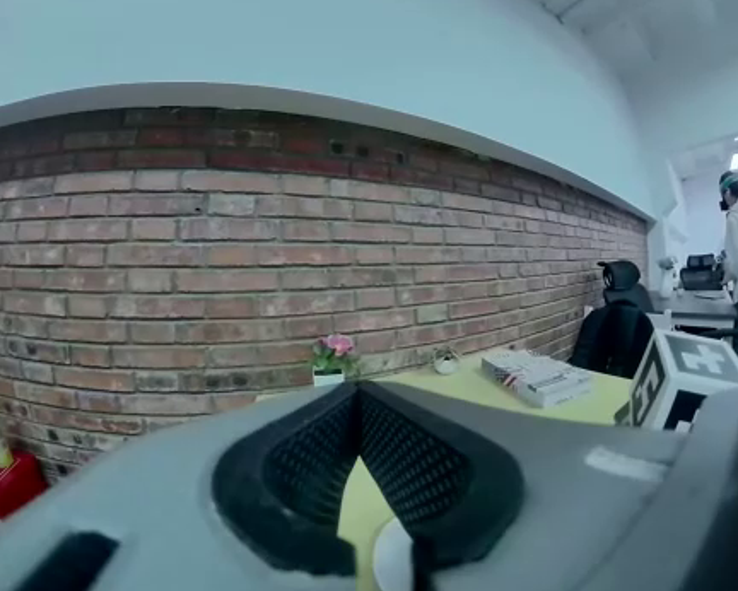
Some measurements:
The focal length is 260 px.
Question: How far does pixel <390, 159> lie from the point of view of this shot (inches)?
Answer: Estimated at 26.4 inches.

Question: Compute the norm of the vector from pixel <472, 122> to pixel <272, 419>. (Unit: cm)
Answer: It's about 81.1 centimeters.

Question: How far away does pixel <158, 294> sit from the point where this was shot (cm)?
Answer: I'd estimate 46.7 centimeters.

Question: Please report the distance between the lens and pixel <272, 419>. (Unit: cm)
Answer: Estimated at 8.2 centimeters.

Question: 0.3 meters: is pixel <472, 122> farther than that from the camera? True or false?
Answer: True

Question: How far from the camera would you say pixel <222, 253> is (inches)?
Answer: About 20.5 inches from the camera.

